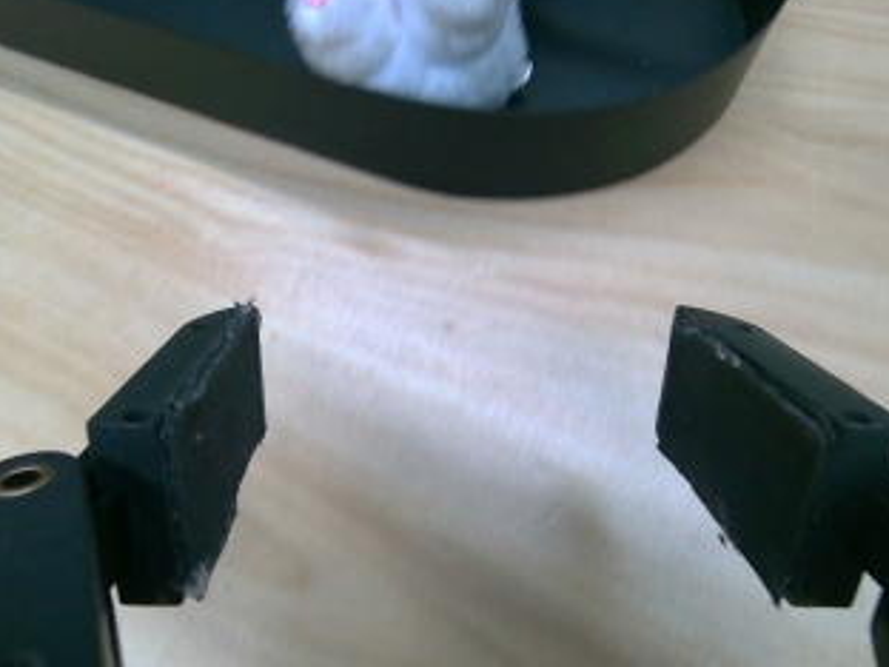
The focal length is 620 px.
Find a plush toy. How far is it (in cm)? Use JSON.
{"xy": [417, 29], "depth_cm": 13.1}
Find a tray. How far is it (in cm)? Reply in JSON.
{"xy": [608, 132], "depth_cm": 14.1}
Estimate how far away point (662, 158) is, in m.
0.160
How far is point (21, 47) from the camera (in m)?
0.191
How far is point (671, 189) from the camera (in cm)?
16.0
